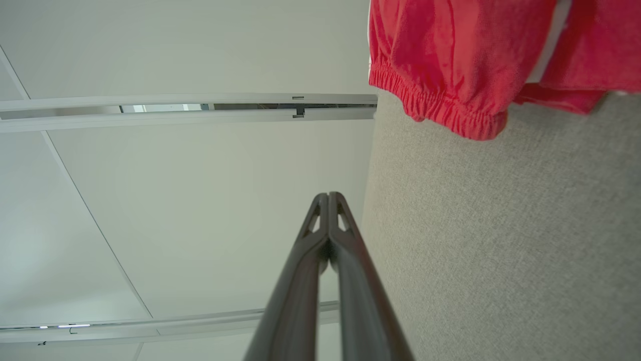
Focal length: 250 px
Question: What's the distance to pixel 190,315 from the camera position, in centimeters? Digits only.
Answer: 123.5

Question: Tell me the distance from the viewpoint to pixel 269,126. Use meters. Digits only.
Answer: 0.792

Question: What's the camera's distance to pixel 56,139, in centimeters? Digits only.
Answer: 73.3

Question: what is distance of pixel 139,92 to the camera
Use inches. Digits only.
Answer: 26.7

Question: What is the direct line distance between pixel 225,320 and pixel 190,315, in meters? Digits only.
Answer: 0.218

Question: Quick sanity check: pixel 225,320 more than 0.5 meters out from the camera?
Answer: Yes

